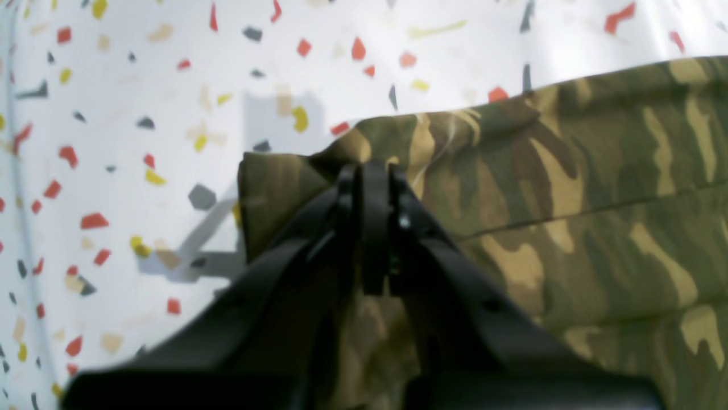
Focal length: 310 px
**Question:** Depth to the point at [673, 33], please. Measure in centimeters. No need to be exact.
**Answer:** 15 centimeters

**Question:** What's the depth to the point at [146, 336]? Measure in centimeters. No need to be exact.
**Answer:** 16 centimeters

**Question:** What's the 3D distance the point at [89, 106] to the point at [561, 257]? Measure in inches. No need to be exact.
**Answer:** 10 inches

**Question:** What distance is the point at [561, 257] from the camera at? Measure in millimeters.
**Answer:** 146 millimeters

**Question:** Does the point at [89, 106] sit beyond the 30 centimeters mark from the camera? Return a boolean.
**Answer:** false

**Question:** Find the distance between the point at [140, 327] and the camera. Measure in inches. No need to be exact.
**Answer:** 6 inches

